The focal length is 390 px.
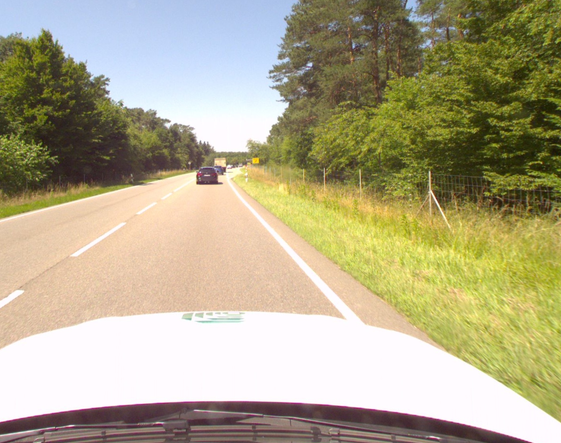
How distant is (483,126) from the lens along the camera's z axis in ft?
46.3

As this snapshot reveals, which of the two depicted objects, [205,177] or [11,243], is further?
[205,177]

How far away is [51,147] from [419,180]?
80.5 feet

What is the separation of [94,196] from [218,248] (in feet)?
50.8

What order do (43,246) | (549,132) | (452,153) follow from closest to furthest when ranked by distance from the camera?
(43,246), (549,132), (452,153)

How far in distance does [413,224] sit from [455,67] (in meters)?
10.4

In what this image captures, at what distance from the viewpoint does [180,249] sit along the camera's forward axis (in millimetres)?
7114

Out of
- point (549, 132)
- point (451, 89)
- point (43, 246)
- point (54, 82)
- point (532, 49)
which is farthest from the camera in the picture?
point (54, 82)

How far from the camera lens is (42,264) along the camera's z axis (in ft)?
19.1

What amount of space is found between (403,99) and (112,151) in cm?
2727

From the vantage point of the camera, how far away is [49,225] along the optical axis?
31.8 feet

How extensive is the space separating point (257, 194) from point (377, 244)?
12557 millimetres

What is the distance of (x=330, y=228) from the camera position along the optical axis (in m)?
9.49

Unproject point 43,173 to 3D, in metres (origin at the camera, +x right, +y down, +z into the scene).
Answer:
(-15.35, -2.90, 22.87)

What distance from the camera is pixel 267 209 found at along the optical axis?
1389 centimetres

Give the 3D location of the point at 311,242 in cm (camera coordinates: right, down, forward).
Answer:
(53, 37, 789)

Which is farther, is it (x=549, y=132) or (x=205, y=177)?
(x=205, y=177)

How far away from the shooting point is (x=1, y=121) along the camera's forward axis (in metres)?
22.9

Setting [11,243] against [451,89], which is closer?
[11,243]

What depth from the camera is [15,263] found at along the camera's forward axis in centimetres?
585

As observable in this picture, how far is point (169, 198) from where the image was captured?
60.0 ft

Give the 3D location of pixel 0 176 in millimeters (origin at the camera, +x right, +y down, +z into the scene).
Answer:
(-14965, -2203, 18481)

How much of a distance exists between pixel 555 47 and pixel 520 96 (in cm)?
188
